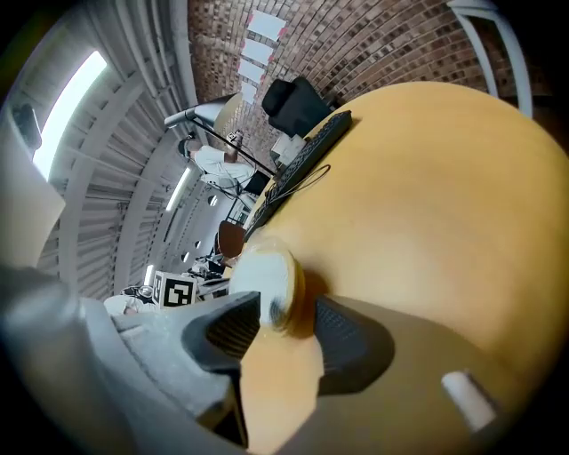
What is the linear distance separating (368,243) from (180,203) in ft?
16.54

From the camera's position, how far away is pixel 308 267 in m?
0.14

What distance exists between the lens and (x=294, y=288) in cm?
10.5

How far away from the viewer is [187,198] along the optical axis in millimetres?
3734

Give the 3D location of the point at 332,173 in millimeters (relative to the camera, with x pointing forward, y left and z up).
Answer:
(191, -71, 82)

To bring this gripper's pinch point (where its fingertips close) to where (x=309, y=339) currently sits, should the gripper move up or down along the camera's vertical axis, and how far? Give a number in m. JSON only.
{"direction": "down", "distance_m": 0.045}

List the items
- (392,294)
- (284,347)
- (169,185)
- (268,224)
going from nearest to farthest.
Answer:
1. (392,294)
2. (284,347)
3. (268,224)
4. (169,185)

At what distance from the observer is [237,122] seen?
187.1 cm

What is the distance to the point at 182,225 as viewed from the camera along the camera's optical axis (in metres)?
3.81

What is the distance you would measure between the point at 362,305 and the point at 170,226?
5294mm

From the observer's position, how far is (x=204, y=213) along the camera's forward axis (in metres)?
4.02

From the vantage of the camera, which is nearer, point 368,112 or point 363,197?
point 363,197

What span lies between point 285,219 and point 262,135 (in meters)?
2.37

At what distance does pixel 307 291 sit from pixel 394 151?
0.17 meters

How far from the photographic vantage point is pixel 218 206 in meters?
4.17

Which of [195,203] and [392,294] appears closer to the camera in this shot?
[392,294]

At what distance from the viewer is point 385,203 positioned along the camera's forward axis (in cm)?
9.7

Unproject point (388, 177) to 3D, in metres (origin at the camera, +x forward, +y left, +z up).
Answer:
(0.102, -0.095, 0.046)

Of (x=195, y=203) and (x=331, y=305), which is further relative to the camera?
(x=195, y=203)

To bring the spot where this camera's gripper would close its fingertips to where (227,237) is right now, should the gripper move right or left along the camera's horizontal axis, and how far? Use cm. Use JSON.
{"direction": "left", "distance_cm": 23.3}

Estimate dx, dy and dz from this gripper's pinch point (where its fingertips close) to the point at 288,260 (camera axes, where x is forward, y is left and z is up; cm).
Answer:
(1.5, -0.9, 2.2)

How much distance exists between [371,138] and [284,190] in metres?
0.20

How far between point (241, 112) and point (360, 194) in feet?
7.84

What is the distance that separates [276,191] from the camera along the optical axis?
0.32 metres

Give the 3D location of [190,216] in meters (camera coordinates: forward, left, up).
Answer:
(3.860, 3.114, 0.362)

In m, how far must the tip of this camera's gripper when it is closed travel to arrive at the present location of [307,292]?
0.04

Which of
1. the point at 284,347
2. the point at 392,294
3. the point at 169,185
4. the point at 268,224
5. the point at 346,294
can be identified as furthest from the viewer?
the point at 169,185
